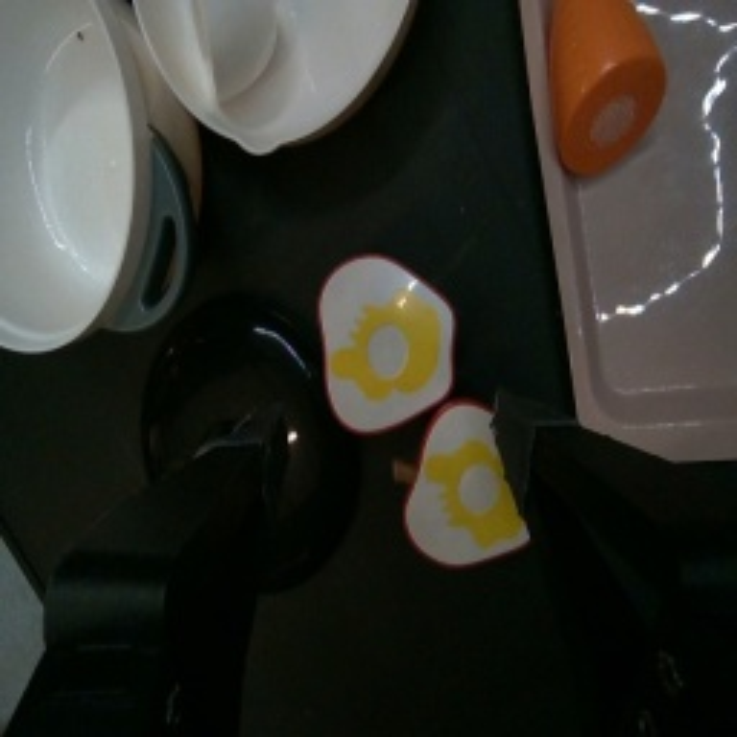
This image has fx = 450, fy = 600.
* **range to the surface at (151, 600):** 6.9 cm
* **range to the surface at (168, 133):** 17.1 cm
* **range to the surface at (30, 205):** 21.4 cm
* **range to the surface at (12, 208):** 20.5 cm
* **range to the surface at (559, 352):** 18.3 cm
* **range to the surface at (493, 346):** 18.9 cm
